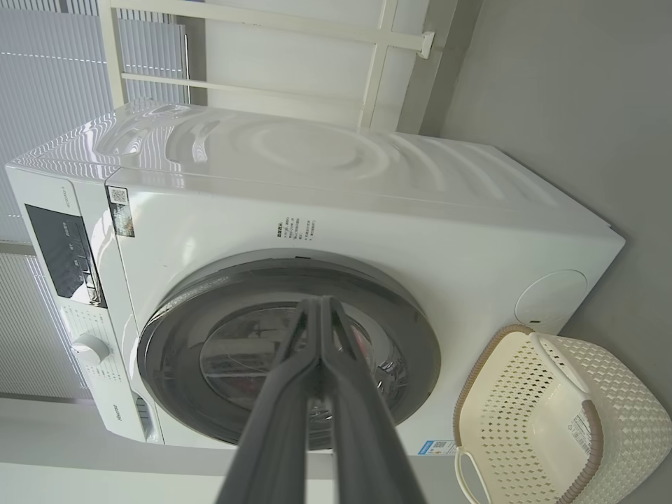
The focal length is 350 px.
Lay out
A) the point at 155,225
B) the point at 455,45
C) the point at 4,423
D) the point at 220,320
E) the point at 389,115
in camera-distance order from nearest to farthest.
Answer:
1. the point at 155,225
2. the point at 220,320
3. the point at 455,45
4. the point at 389,115
5. the point at 4,423

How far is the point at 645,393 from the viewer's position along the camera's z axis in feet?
1.309

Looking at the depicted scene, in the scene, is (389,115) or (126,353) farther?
(389,115)

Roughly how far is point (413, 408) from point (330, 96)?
855 millimetres

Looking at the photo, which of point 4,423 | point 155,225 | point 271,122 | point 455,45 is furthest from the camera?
point 4,423

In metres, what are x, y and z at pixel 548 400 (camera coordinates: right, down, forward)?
(0.347, 0.244, 0.593)

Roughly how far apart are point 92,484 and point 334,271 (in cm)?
171.4

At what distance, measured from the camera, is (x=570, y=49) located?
1.899ft

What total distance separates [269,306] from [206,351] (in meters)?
0.150

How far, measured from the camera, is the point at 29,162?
37.0 cm

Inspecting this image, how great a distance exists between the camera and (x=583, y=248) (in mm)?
456

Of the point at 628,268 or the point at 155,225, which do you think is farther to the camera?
the point at 628,268

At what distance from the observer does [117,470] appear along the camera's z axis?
140.7cm

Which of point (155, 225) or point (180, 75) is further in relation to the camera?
point (180, 75)

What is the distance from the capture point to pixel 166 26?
0.867 meters

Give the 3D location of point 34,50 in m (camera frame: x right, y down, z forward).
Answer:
(-0.837, -0.564, 0.842)

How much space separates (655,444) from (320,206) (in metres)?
0.430

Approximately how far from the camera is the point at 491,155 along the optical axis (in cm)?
64.0

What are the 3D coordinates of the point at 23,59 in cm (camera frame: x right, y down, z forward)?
(-88.1, -54.4, 85.1)

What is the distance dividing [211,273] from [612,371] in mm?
479

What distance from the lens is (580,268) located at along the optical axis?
47.6 centimetres

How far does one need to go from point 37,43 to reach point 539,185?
1.256m

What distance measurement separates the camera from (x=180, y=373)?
505 millimetres
